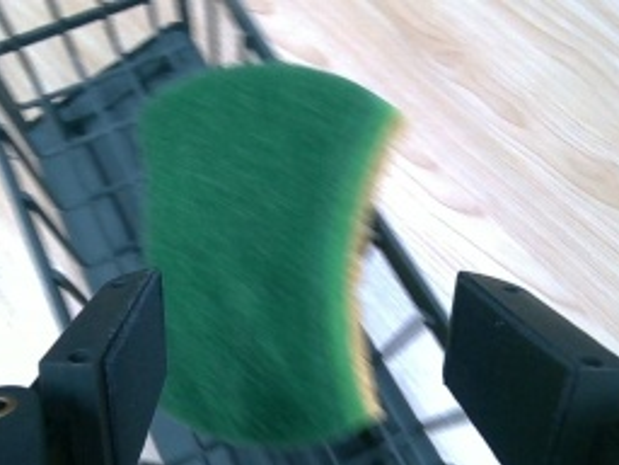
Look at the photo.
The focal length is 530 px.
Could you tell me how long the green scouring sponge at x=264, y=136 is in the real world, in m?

0.098 m

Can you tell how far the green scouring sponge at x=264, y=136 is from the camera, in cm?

13.4 cm

